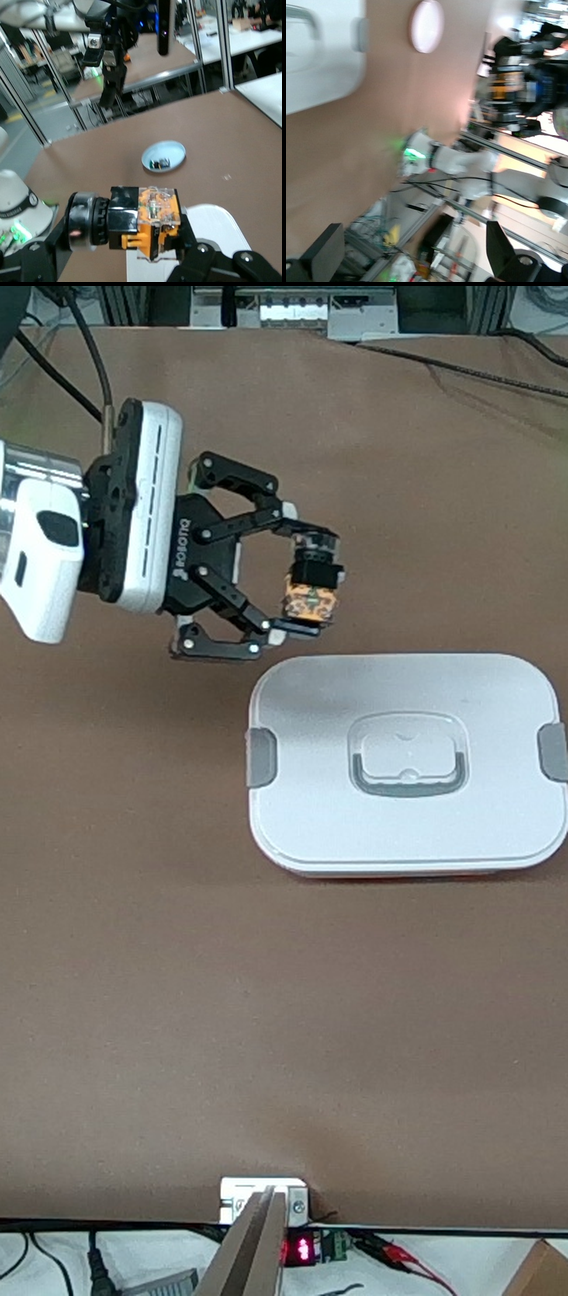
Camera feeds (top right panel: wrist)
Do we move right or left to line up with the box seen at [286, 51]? left
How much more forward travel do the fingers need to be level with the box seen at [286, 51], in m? 0.219 metres
